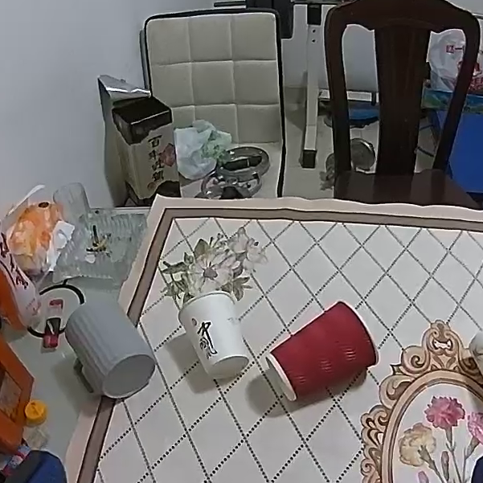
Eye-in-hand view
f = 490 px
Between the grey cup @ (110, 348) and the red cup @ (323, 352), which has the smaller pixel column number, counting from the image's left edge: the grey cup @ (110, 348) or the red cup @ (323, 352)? the grey cup
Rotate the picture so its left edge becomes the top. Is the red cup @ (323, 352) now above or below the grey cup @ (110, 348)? below
